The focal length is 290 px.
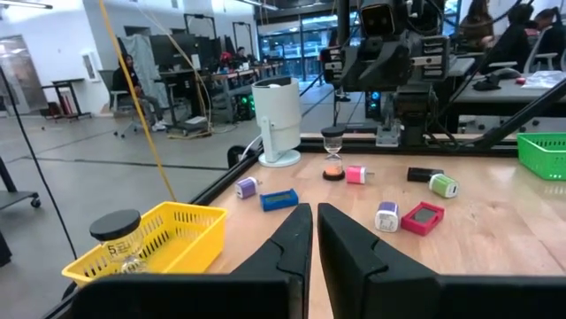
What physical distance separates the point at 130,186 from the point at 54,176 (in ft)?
3.578

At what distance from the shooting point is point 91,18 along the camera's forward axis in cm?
493.6

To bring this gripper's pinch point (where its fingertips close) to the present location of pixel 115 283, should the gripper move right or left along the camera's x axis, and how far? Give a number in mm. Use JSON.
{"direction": "left", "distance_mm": 31}

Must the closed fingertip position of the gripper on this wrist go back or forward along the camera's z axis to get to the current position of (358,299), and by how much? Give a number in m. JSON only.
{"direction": "back", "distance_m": 0.045}

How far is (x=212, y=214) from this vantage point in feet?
1.259

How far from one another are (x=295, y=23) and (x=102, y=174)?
346.1cm

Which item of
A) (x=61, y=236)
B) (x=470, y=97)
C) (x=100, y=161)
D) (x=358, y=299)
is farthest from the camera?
(x=100, y=161)

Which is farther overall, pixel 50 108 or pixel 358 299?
pixel 50 108

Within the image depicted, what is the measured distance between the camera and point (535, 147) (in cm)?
49.9

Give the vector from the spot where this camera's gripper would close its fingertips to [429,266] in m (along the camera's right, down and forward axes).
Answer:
(0.157, 0.101, 0.221)

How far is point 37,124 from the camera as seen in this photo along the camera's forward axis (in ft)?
17.810

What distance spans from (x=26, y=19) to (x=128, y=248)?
6.953 metres

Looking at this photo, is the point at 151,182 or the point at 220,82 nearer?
the point at 151,182

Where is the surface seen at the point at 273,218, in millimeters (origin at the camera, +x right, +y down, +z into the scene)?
(-18, 89, 456)

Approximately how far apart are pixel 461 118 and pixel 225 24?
4.639 m

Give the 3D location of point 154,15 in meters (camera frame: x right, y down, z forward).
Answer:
(-2.053, -2.299, 4.455)

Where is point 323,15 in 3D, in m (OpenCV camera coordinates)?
(0.580, -2.242, 4.361)

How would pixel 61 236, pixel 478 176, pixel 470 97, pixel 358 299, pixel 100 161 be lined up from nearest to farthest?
pixel 358 299, pixel 478 176, pixel 470 97, pixel 61 236, pixel 100 161

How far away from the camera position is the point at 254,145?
2.322 ft

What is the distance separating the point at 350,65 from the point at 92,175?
11.134 feet

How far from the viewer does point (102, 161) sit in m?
3.423

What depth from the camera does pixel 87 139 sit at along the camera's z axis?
14.541 feet

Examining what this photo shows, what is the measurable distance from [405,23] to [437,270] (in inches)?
12.93

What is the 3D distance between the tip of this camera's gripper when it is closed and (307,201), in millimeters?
395

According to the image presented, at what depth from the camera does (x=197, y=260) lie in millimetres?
333

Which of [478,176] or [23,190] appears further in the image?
[23,190]

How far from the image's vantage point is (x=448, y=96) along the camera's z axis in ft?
2.932
